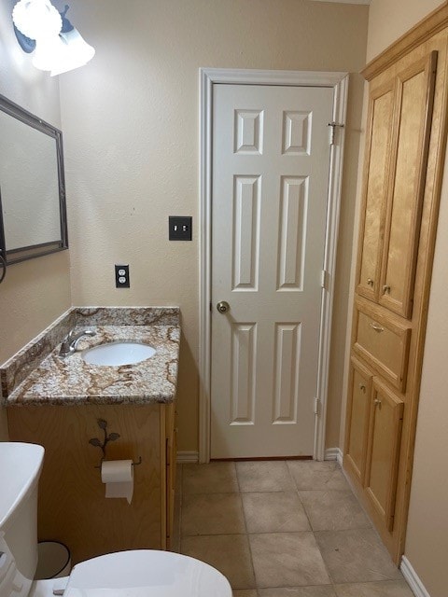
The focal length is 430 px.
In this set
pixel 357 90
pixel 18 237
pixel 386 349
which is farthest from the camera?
pixel 357 90

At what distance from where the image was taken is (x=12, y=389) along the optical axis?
1433mm

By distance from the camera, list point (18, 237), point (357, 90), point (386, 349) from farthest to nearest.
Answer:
point (357, 90)
point (386, 349)
point (18, 237)

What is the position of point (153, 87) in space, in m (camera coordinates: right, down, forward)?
(-0.34, -1.01, 2.04)

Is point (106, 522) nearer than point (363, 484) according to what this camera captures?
Yes

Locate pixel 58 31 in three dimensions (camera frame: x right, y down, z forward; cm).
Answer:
(-61, -98, 157)

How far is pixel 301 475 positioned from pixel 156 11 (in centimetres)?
245

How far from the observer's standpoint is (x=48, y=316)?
1.84 metres

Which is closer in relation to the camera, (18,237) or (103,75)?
(18,237)

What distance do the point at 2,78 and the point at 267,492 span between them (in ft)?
6.96

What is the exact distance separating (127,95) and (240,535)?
210cm

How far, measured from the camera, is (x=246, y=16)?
2.02 m

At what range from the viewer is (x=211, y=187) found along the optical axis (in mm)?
2143

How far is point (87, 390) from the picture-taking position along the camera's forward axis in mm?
1451

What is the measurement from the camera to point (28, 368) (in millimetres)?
1569

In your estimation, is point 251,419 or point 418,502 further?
point 251,419

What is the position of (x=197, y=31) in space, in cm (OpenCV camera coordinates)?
(-13, -126, 202)

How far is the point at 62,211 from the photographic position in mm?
2000

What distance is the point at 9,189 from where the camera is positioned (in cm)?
145

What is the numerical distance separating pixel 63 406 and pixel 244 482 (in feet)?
4.02

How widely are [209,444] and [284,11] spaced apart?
7.38 feet

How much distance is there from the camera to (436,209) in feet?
4.78

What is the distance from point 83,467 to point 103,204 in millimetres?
1238
